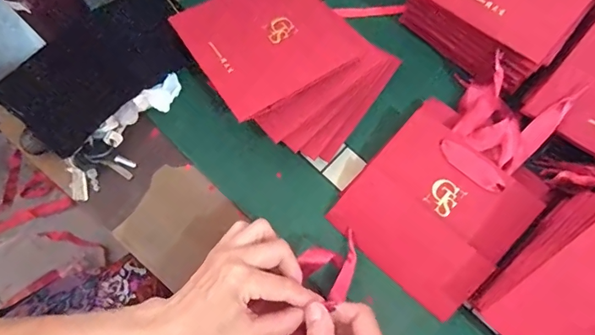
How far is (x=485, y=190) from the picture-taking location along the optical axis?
381mm

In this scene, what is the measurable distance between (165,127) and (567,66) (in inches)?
15.23

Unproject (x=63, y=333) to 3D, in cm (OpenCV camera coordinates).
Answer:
(-17.2, 12.2, 30.3)

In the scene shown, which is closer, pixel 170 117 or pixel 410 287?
pixel 410 287

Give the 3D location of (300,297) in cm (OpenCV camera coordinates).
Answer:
(0.2, 10.3, 33.3)

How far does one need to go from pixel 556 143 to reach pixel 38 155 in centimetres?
53.2

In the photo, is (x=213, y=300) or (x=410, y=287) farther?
(x=410, y=287)

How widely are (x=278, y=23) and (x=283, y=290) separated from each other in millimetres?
253

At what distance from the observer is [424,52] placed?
1.508 feet

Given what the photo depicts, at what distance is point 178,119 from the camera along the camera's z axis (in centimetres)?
42.9

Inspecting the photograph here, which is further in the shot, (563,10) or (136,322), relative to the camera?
(563,10)

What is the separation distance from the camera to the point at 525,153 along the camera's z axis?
397mm

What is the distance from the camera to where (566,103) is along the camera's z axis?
38.1 cm

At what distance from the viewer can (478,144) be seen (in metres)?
0.398

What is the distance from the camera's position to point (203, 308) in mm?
310

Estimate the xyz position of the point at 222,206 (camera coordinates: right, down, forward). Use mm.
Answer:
(-76, 39, 417)

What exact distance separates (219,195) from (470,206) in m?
0.239

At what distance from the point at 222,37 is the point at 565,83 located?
32.2 centimetres

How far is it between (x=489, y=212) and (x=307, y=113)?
0.612 feet

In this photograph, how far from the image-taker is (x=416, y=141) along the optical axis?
395 mm

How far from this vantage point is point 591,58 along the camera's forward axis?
1.220 ft
